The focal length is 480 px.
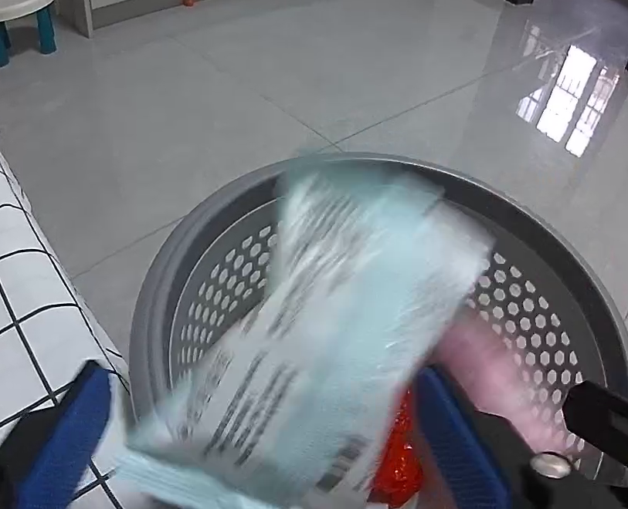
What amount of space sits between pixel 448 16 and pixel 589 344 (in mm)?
1920

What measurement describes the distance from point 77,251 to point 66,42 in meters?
0.927

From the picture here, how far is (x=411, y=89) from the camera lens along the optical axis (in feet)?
4.214

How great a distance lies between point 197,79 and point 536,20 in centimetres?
188.6

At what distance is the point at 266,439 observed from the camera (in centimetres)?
9.7

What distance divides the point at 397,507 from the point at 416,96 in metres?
1.137

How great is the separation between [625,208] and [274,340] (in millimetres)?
1333

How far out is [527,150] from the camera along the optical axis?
118.3 centimetres

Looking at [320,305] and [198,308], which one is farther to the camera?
[198,308]

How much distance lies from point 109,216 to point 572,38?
233.2cm

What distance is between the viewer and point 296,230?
0.359 feet

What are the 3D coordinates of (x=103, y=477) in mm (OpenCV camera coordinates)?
(-83, 92, 163)

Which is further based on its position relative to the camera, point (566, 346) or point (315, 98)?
point (315, 98)

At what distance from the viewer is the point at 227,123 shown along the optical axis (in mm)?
1061

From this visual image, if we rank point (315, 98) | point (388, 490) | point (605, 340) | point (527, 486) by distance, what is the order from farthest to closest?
point (315, 98) → point (388, 490) → point (605, 340) → point (527, 486)

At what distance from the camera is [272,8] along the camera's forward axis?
155.7cm

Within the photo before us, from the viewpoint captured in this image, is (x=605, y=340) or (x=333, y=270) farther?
(x=605, y=340)

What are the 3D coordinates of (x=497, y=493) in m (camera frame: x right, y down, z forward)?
(0.033, 0.041, 0.070)

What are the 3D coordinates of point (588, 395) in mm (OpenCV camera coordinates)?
(91, 46, 132)

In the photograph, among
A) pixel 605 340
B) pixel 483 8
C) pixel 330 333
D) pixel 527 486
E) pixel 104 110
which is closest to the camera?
pixel 527 486

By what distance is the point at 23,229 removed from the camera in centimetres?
24.5

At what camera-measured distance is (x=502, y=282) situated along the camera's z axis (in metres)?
0.309

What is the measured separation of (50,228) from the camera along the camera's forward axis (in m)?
0.804
